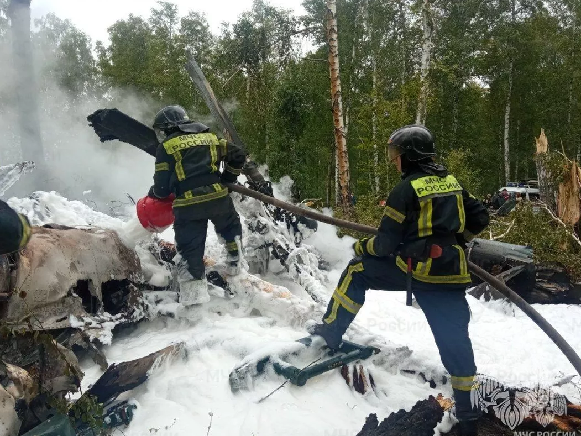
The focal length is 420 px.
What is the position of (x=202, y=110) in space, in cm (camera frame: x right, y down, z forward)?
(-310, -377, 1443)

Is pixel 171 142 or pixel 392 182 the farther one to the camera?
pixel 392 182

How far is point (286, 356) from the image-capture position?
2954 millimetres

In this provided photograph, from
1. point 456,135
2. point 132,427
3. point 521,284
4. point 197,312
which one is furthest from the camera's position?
point 456,135

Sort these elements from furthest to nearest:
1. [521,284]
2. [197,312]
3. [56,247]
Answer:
1. [521,284]
2. [197,312]
3. [56,247]

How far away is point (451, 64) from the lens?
624 inches

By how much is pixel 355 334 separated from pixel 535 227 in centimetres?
460

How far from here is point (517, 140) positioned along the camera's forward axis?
22128 mm

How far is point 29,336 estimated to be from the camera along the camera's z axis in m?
2.64

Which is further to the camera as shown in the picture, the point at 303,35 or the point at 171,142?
the point at 303,35

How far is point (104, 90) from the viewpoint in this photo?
1964cm

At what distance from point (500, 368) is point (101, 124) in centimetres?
412

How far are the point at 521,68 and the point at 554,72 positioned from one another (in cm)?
152

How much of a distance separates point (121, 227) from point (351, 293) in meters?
2.40

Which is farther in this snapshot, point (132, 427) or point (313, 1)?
point (313, 1)

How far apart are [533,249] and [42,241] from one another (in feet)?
20.7

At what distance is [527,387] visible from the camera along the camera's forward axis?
2.87 metres

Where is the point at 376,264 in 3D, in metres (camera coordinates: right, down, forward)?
(0.60, 0.33, 2.94)

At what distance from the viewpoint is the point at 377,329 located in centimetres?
410

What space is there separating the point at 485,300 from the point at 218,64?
12.4 metres

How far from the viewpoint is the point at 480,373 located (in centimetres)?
300

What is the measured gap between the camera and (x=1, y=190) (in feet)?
14.0

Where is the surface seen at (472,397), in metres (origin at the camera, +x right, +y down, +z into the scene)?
(1.11, 1.09, 2.60)
